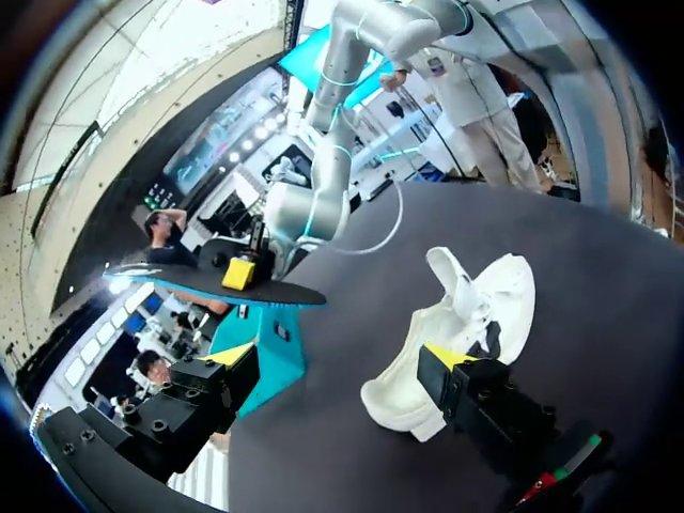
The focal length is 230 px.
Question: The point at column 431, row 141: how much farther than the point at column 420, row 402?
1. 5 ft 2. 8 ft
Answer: 1. 5 ft

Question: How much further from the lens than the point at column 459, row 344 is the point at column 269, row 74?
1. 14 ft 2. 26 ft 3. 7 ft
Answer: 1. 14 ft

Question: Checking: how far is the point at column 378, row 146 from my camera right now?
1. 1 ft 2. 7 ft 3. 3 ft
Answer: 2. 7 ft

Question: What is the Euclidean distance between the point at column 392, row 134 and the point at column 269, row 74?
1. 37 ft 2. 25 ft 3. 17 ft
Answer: 3. 17 ft

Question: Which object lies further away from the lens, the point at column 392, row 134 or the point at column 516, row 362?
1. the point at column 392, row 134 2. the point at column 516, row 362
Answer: 1. the point at column 392, row 134

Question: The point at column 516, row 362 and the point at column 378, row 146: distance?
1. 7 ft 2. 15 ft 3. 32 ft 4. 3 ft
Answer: 1. 7 ft

